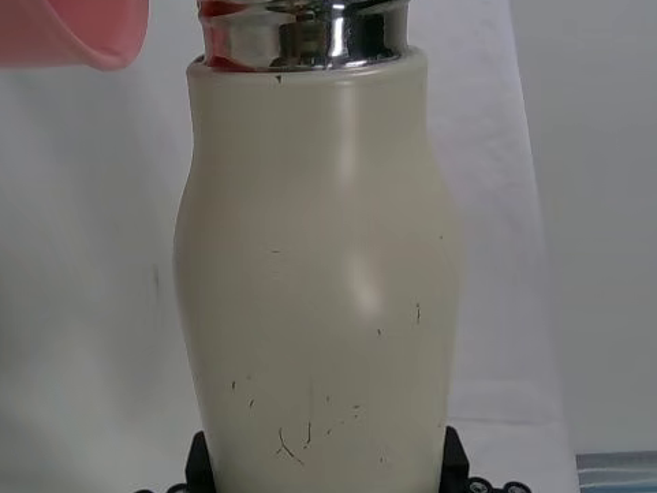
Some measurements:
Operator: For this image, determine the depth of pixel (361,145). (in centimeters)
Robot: 10.2
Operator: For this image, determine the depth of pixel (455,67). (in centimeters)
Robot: 56.4
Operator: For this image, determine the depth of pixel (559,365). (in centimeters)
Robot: 50.9
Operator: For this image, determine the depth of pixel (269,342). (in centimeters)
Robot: 11.4
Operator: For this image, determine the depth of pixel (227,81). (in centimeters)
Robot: 10.0
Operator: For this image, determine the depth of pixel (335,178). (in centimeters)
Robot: 10.3
